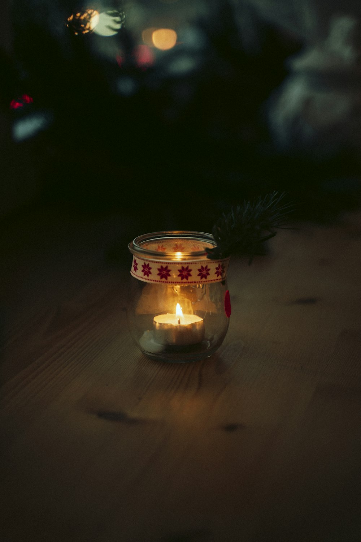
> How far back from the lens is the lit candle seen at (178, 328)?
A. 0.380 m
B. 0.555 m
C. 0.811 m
B
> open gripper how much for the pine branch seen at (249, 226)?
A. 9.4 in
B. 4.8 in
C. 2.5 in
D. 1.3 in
D
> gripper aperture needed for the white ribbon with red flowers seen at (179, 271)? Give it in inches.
0.6 in
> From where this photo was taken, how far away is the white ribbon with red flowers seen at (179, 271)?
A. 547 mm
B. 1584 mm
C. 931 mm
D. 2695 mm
A
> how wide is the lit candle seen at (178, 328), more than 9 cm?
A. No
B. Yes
A
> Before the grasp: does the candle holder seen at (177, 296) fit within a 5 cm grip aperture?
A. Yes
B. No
B
